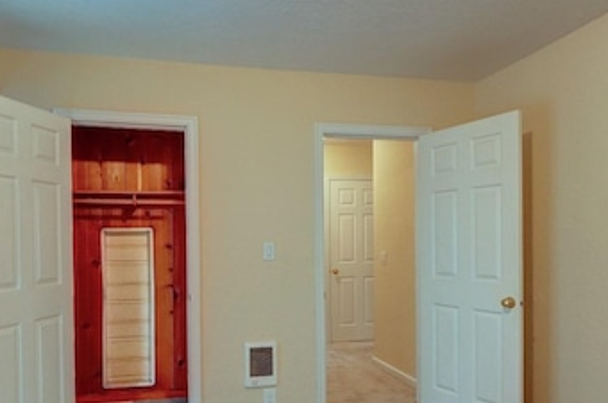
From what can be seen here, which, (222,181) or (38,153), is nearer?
(38,153)

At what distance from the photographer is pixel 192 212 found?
2.99 m

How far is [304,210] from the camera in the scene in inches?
128

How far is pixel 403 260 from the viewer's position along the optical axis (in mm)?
4110

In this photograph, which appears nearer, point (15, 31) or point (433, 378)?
point (15, 31)

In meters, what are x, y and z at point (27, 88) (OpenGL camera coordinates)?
(-1.67, 0.67, -2.80)

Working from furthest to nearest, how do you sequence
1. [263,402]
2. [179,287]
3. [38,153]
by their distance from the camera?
1. [179,287]
2. [263,402]
3. [38,153]

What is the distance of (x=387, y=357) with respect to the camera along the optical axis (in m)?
4.36

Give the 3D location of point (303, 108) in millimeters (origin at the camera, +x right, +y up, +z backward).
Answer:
(-24, 609, -3307)

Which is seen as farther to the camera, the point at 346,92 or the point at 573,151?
the point at 346,92

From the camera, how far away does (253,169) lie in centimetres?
316

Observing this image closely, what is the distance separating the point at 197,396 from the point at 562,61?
2952 millimetres

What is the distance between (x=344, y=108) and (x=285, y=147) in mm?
511

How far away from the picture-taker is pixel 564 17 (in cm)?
270

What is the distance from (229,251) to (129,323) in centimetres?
124

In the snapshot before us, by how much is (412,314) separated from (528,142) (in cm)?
162

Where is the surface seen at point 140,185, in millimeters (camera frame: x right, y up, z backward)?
(-1309, 114, -3686)

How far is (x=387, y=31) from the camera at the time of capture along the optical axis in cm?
276

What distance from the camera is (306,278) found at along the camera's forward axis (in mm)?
3212

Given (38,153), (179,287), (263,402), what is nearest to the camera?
(38,153)

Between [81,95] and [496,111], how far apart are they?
2729mm

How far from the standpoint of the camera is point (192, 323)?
2935 millimetres

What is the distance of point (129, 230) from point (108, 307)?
0.63 m
